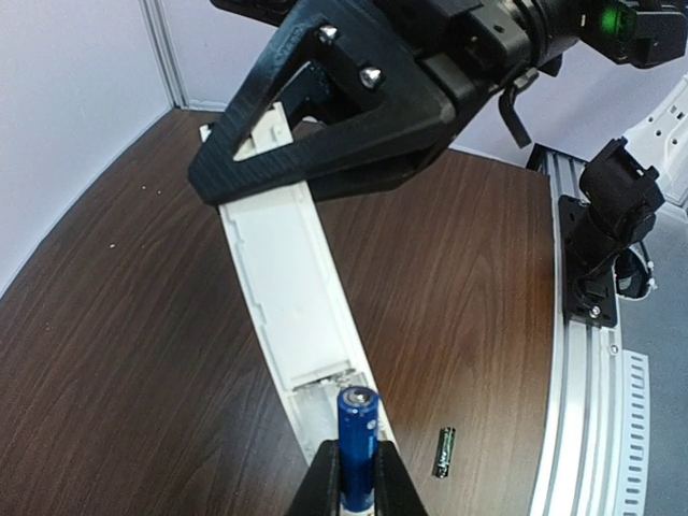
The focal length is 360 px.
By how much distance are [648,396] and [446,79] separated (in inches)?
15.33

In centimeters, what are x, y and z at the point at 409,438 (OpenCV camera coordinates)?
(4.7, 14.2, 28.0)

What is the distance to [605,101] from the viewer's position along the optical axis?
410 millimetres

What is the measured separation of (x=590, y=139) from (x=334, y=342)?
57.6 centimetres

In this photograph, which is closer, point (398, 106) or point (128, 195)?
point (398, 106)

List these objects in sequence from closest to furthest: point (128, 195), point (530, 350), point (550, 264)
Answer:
point (530, 350)
point (550, 264)
point (128, 195)

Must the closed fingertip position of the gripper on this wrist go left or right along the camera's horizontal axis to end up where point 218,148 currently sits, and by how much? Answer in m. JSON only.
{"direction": "left", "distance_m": 0.042}

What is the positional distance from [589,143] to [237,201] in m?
0.584

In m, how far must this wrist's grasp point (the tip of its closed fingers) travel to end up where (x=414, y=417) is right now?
0.217

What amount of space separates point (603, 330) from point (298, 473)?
13.35 inches

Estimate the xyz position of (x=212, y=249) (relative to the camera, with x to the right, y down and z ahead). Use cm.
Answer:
(-16.4, -2.2, 40.0)

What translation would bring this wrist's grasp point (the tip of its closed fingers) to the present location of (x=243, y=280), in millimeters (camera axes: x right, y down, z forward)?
(-34, -50, 12)

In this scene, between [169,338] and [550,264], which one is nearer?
[169,338]

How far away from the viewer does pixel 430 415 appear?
29.1cm

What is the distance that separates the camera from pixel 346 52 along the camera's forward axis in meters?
0.094

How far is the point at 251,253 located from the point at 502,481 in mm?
282

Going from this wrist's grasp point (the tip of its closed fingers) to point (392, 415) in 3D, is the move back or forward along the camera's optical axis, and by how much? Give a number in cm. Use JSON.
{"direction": "forward", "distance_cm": 19.9}

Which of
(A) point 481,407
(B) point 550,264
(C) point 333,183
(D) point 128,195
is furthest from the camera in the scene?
(D) point 128,195

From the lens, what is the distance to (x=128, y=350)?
1.061ft

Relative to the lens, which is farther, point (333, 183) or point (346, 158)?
point (333, 183)

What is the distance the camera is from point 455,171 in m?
0.479

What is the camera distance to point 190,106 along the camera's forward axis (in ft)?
2.169

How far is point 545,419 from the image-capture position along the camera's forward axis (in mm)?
281

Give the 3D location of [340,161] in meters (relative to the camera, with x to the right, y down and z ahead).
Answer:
(-0.004, -0.031, 0.102)

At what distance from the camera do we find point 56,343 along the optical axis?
323mm

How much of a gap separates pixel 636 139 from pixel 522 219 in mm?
187

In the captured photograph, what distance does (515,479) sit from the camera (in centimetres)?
25.1
